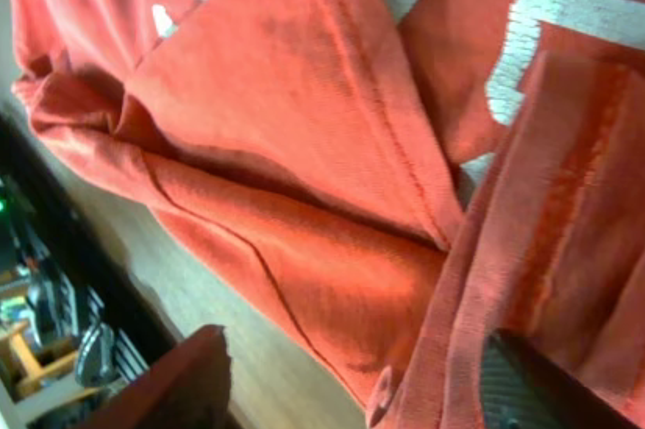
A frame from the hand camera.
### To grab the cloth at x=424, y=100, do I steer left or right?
right

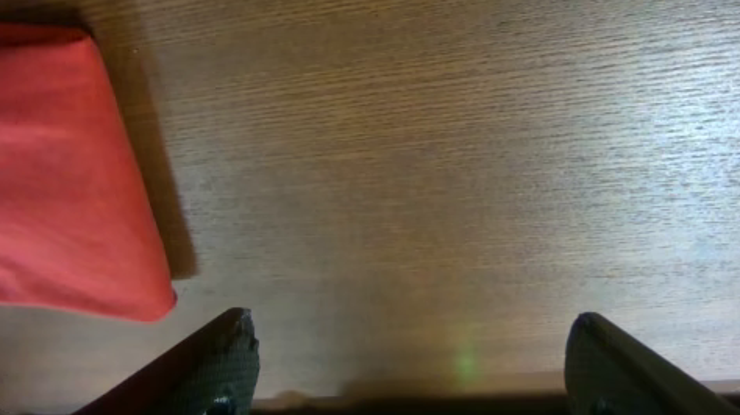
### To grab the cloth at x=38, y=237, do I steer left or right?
left

